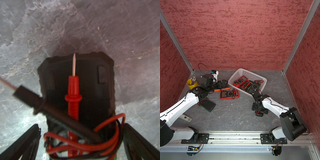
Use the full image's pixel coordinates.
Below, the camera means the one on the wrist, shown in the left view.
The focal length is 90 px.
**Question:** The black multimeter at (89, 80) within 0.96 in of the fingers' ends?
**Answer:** No

